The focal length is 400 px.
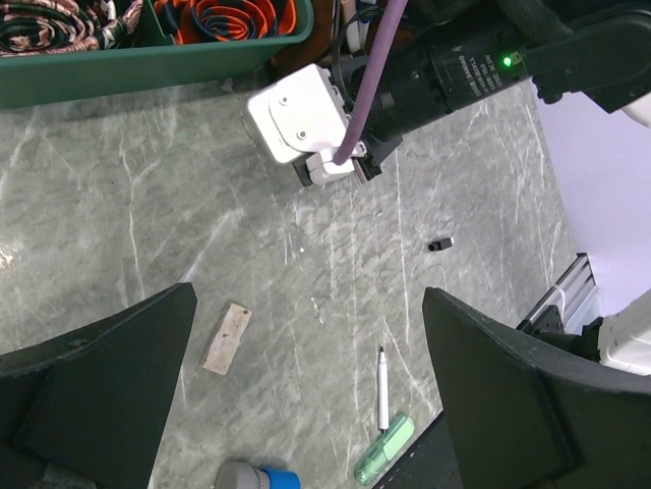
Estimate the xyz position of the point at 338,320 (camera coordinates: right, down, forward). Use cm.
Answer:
(1.4, 7.3, 39.9)

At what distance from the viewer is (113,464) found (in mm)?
94

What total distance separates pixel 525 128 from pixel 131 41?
25.46 inches

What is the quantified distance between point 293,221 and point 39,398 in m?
0.314

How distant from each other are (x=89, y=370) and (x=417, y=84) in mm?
231

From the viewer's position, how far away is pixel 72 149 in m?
0.273

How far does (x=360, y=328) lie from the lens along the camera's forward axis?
16.36 inches

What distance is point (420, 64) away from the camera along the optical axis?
0.239 meters

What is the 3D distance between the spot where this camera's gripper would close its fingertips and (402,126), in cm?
16.7

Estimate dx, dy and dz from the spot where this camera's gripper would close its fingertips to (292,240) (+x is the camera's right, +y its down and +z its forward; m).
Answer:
(-0.024, -0.023, 0.226)

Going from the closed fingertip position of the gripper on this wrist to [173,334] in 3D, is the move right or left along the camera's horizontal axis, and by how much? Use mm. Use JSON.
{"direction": "left", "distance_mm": 43}

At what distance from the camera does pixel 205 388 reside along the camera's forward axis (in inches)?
12.35

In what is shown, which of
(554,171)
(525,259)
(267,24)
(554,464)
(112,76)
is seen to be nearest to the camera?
(554,464)

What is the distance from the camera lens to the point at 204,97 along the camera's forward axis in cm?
33.5

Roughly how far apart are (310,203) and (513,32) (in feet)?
0.742

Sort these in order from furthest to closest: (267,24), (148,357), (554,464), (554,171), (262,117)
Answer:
(554,171)
(267,24)
(262,117)
(148,357)
(554,464)

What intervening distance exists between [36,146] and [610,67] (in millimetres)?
334

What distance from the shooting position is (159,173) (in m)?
0.307

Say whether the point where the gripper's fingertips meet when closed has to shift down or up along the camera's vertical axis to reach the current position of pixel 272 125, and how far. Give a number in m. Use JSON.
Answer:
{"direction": "up", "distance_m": 0.082}

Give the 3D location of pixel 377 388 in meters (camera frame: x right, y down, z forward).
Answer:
(0.057, 0.150, 0.423)

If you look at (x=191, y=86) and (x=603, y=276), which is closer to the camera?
(x=191, y=86)

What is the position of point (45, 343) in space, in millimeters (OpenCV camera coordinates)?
(-63, 22, 89)

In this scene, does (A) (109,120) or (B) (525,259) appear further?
(B) (525,259)

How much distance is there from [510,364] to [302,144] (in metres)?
0.163

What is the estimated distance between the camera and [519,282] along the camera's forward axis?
2.043 feet

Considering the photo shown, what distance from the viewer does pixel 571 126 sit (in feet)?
2.332

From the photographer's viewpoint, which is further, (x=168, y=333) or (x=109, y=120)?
(x=109, y=120)
